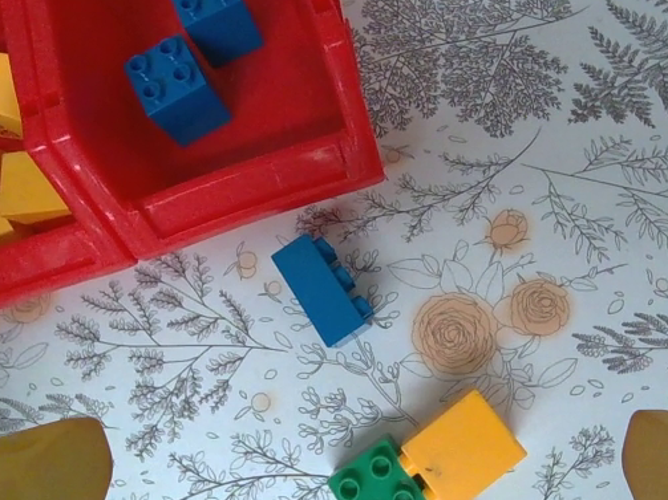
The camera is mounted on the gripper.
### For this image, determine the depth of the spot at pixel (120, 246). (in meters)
Somewhere near 0.235 meters.

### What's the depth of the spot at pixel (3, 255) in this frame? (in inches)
The spot at pixel (3, 255) sits about 9.3 inches away.

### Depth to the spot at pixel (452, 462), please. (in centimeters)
20.1 centimeters, roughly.

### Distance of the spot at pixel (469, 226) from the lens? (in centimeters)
Approximately 24.9 centimeters.

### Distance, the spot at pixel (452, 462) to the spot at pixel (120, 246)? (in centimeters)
roughly 16.8 centimeters

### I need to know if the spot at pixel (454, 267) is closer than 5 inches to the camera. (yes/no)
No.

